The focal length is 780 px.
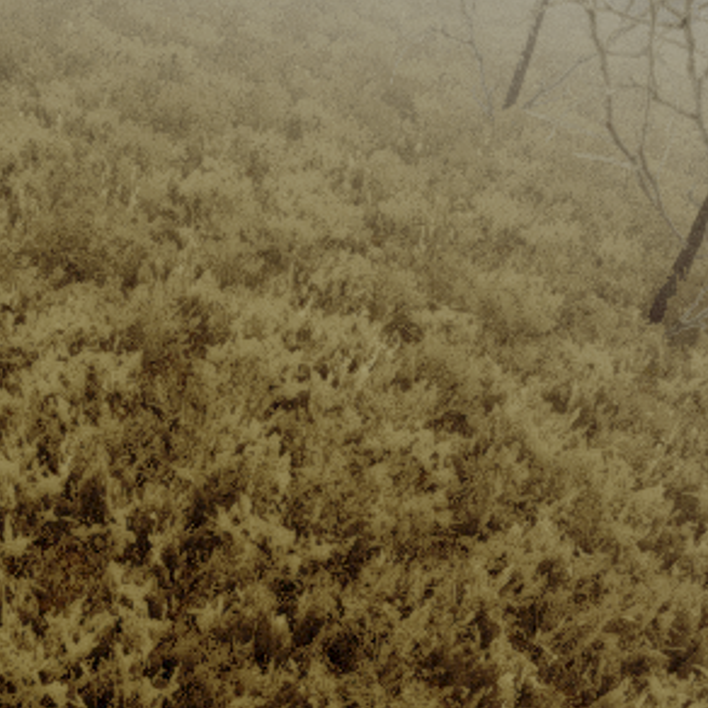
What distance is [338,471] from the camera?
3970 millimetres

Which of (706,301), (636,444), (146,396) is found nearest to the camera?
(146,396)

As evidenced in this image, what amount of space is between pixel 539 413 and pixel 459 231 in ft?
7.67

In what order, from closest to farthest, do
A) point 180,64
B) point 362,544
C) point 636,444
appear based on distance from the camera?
1. point 362,544
2. point 636,444
3. point 180,64

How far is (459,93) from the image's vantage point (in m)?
11.3

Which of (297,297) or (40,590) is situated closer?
(40,590)

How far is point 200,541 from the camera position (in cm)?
397

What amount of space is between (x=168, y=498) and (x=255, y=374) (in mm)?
1260

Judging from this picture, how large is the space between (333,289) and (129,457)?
247cm

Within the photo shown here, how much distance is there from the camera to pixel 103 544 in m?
3.69

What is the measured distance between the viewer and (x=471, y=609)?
4012 millimetres

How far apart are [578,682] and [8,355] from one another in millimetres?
3572

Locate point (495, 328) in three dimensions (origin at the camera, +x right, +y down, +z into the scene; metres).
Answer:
(1.02, -0.23, 6.35)

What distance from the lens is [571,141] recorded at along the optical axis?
10.7 metres

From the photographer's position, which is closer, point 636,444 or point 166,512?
point 166,512

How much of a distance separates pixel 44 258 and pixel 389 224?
337 cm

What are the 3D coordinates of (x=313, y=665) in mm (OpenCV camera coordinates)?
(-204, 1302, 3472)

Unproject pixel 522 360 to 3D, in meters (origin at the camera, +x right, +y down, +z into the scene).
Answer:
(1.11, 0.01, 5.83)

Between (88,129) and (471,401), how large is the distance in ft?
16.2

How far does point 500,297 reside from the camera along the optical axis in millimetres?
5969

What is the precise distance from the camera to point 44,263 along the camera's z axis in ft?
17.2

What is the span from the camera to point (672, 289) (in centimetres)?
737
